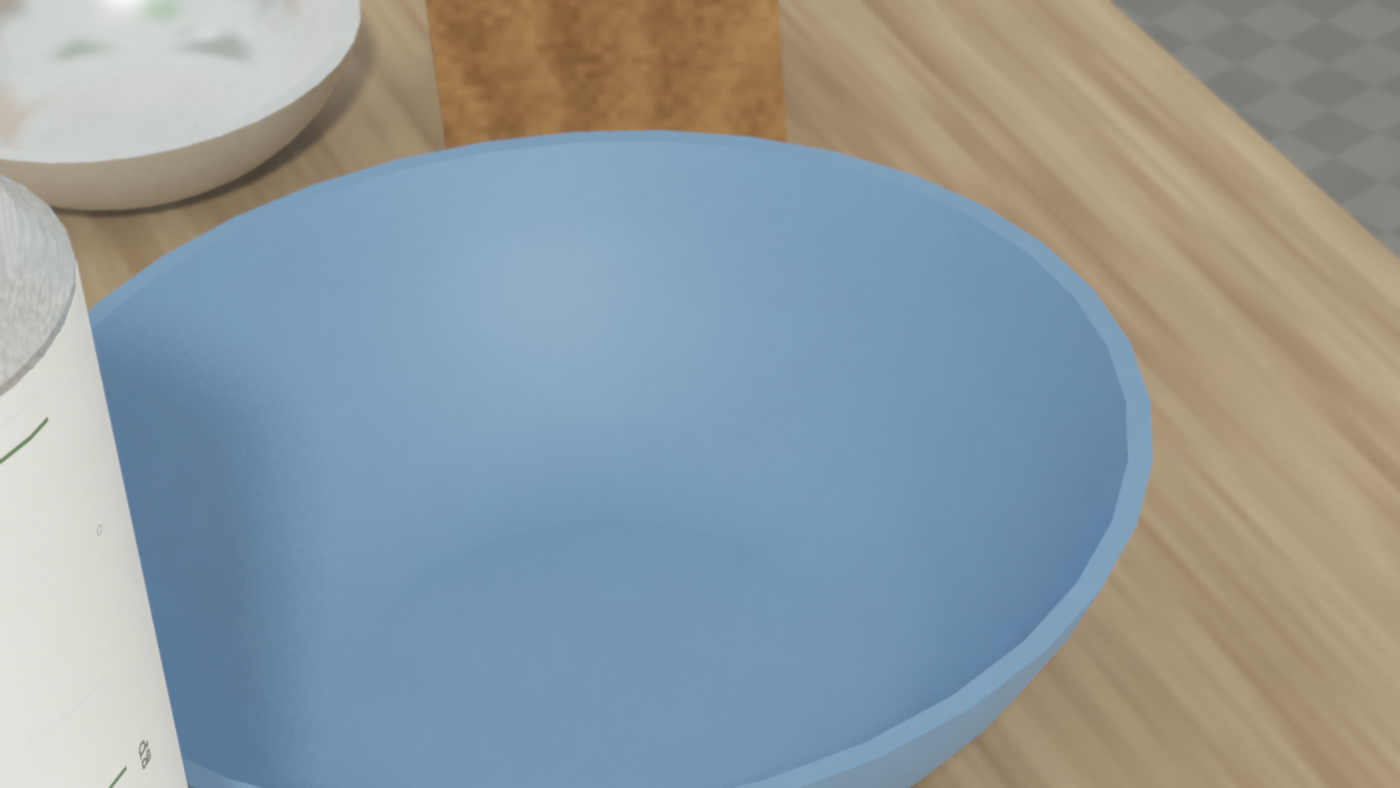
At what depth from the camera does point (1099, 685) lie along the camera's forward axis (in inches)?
17.24

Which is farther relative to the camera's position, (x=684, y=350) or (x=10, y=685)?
(x=684, y=350)

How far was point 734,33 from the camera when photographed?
0.530m

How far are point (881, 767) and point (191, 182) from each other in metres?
0.205

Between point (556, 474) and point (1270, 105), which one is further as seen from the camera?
point (1270, 105)

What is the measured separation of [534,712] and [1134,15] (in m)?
1.466

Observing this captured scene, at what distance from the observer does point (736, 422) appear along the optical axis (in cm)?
47.3

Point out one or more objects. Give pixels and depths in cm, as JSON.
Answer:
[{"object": "bowl", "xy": [614, 469], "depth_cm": 47.4}]

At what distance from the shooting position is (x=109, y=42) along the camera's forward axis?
583 mm

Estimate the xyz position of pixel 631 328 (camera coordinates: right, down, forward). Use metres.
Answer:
(-0.010, -0.009, 0.479)

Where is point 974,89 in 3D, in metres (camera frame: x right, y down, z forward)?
(0.046, -0.051, 0.563)

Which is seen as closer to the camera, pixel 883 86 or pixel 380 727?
pixel 380 727

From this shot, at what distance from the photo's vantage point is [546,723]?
43.3cm

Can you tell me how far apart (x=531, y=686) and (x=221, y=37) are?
0.183 metres

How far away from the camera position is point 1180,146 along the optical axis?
544 mm

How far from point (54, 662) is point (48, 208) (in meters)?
0.041

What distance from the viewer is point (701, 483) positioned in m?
0.471

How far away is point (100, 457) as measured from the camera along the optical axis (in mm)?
299
